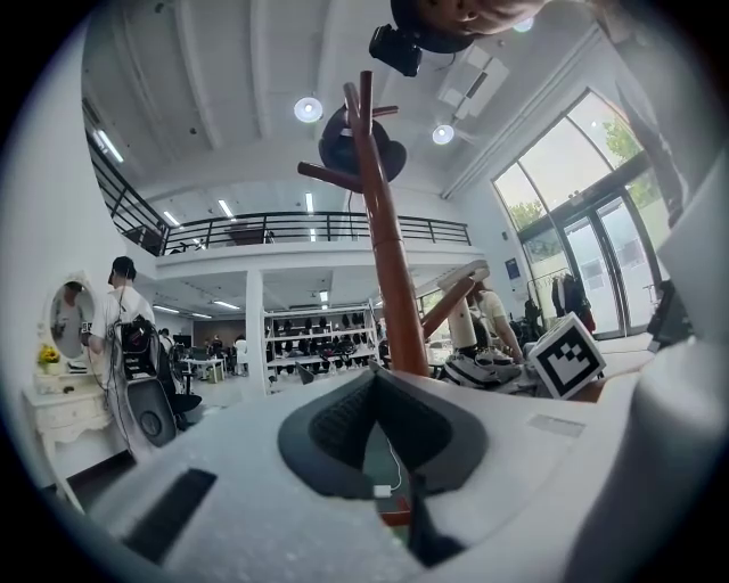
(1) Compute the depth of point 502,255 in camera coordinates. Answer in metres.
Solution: 3.58 m
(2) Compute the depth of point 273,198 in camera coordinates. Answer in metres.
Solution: 3.96 m
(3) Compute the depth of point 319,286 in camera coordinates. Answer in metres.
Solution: 4.07 m
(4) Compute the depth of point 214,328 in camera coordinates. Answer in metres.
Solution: 4.63 m
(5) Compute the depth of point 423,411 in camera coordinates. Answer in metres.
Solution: 0.07 m
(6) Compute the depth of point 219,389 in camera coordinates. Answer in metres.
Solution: 3.07 m
